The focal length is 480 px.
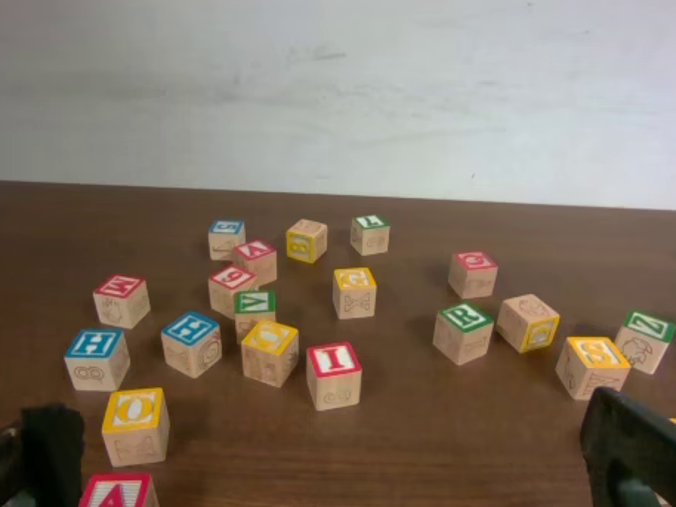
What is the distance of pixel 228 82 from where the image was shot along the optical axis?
565mm

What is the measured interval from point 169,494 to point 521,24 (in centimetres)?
54.6

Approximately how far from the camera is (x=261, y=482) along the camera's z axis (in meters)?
0.267

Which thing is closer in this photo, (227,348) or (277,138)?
(227,348)

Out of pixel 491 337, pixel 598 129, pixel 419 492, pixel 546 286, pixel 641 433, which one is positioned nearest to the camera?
pixel 641 433

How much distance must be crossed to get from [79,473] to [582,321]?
1.345ft

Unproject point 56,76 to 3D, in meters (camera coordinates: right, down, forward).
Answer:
(-0.343, -0.217, 0.569)

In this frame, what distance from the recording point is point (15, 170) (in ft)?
2.086

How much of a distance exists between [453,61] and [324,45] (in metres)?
0.146

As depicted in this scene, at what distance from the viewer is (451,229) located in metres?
0.546

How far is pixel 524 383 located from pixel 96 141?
1.868 ft

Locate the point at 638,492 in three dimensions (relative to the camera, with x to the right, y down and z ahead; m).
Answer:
(0.049, 0.039, 0.079)

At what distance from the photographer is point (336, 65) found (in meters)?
0.552

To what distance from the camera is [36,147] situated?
617mm

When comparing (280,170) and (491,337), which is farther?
(280,170)

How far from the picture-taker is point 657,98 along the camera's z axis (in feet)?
1.835

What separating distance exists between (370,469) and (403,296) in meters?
0.180

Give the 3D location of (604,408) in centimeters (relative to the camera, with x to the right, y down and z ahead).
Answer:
(4.7, 2.8, 8.7)

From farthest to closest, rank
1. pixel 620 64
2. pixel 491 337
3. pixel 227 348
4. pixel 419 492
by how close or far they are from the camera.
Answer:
pixel 620 64 → pixel 491 337 → pixel 227 348 → pixel 419 492

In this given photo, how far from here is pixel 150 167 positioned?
2.048ft

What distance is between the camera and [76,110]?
0.589m

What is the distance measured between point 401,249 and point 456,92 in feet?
0.670

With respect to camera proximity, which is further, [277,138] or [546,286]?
[277,138]
